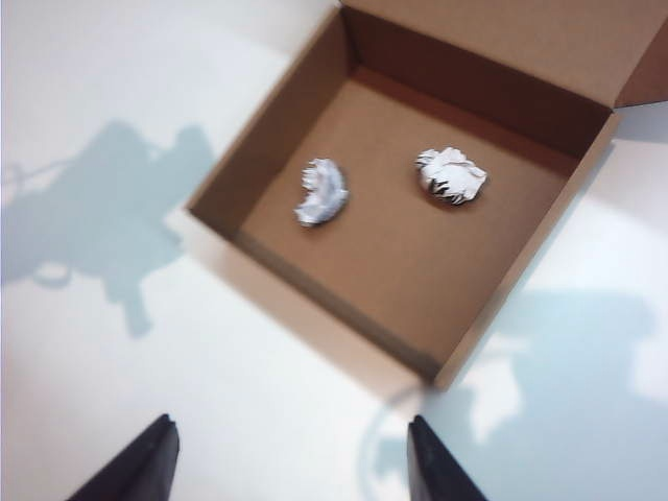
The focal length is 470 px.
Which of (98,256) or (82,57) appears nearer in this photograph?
(98,256)

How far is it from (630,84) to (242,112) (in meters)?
0.289

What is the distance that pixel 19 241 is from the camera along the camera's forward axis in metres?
0.447

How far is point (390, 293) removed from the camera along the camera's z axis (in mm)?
328

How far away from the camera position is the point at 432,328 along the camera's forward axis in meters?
0.314

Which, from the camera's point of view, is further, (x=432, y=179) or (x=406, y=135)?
(x=406, y=135)

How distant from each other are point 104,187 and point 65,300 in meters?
0.105

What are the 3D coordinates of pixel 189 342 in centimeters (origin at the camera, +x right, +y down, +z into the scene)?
(-11.6, 7.2, 36.6)

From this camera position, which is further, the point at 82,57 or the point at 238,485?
the point at 82,57

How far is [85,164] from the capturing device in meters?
0.450

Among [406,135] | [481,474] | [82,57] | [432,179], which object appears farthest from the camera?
[82,57]

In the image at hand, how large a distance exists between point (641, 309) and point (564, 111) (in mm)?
128

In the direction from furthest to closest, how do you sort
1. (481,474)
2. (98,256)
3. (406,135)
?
(98,256) → (406,135) → (481,474)

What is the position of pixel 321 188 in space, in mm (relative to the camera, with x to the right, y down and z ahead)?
(-13, -43, 338)

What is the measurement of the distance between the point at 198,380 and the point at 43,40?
0.430 m

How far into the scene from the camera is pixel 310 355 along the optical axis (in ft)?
1.101

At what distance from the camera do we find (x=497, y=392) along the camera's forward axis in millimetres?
296

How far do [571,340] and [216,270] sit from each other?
25.7 centimetres

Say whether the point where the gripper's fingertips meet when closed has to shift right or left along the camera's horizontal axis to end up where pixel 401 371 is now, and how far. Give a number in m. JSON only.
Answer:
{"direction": "right", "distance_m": 0.050}

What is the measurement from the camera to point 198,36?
17.85 inches

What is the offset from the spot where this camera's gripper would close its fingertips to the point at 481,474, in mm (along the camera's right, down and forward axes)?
(94, 98, 190)

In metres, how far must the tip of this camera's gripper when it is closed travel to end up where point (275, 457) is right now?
0.253

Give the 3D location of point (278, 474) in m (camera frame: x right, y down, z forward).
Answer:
(-0.041, 0.151, 0.320)

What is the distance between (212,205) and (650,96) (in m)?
0.272

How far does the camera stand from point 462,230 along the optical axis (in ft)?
1.068

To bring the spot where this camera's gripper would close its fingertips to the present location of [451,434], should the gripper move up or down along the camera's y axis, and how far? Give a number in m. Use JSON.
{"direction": "down", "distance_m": 0.078}

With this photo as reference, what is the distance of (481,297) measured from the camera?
1.014 feet
